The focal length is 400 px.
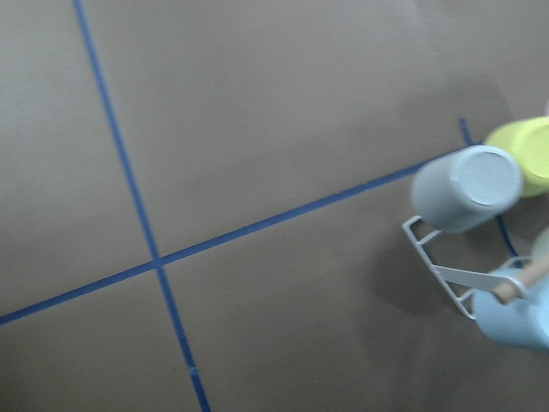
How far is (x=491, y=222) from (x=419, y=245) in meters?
0.09

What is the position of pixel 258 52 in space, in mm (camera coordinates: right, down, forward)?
(-21, -197, 505)

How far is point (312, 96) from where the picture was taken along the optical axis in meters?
0.50

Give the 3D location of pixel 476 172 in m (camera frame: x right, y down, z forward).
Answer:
(0.162, -0.029, 0.320)

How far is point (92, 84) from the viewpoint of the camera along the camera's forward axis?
0.52m

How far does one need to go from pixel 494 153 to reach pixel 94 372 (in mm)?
494

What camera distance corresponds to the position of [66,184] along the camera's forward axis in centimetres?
50.7

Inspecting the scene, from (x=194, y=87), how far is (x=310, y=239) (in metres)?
0.24

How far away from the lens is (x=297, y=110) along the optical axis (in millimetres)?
496

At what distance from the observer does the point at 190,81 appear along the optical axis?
0.51 m

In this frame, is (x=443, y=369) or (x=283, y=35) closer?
(x=443, y=369)

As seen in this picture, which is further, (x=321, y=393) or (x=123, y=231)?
(x=123, y=231)

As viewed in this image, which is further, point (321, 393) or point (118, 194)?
point (118, 194)

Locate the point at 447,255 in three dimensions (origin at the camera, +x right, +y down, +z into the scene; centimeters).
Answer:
(20.3, 5.5, 47.1)

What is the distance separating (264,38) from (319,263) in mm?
290

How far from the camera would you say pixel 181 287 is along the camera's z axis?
0.49 meters

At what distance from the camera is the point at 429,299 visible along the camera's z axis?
1.536ft

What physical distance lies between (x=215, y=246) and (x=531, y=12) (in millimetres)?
484

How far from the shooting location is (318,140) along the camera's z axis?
0.49 metres

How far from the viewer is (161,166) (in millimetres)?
501

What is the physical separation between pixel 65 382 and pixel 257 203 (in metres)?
0.32
